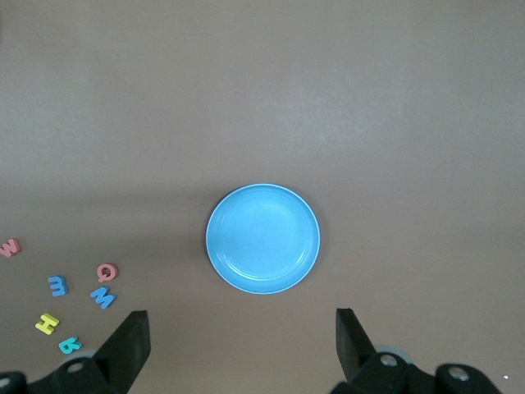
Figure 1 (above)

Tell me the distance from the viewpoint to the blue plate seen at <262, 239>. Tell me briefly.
About 22.5 in from the camera.
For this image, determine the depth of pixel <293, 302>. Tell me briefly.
Roughly 23.3 in.
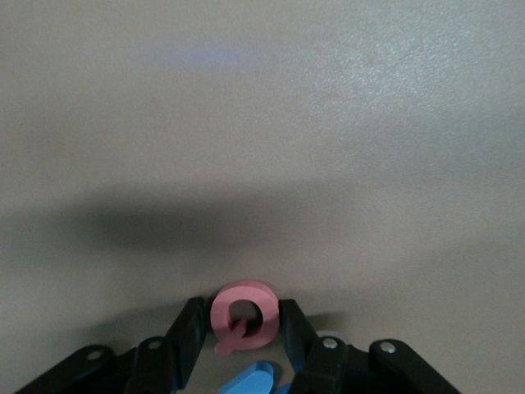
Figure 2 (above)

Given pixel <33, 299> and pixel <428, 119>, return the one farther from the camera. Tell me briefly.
Farther: pixel <33, 299>
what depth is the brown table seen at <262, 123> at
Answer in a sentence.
I'd estimate 5.5 in.
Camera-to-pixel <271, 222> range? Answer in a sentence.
That's 5.7 in.
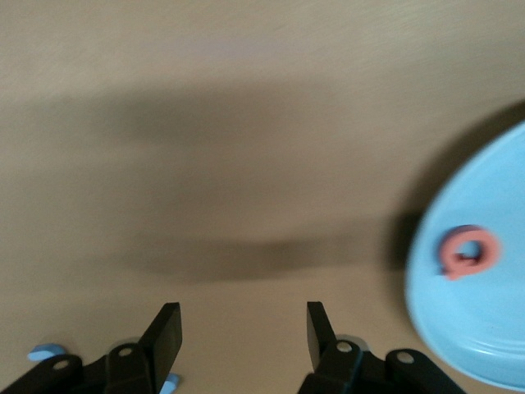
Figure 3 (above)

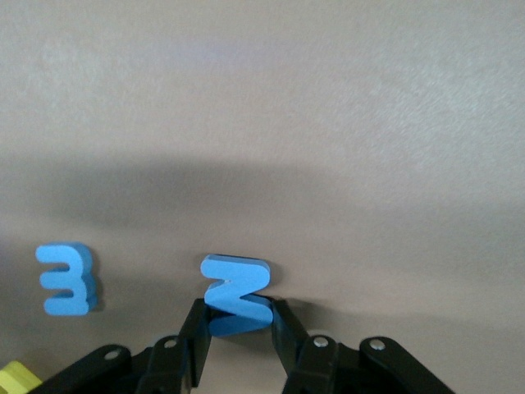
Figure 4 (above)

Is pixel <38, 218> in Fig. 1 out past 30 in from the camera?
No.
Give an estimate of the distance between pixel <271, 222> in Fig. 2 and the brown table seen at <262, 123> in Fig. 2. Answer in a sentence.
I get 1.7 in.
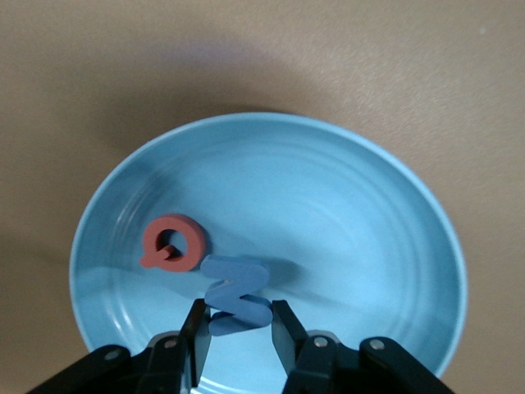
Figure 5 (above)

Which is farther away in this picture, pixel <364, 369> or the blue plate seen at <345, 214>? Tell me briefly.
Looks like the blue plate seen at <345, 214>.
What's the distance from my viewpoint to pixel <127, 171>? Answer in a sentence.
Its depth is about 5.7 in.
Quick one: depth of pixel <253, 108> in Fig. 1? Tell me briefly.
21.4 in, roughly.
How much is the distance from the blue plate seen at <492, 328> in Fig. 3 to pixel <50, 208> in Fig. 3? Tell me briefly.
Best guess: 12.4 in.
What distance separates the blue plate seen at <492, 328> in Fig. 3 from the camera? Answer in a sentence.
It's about 8.6 in away.
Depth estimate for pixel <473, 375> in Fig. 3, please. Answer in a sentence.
Pixel <473, 375> in Fig. 3 sits about 8.3 in away.
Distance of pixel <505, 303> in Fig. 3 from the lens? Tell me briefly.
Approximately 8.3 in.
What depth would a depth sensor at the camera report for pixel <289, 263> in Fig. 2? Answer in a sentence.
I'd estimate 5.8 in.
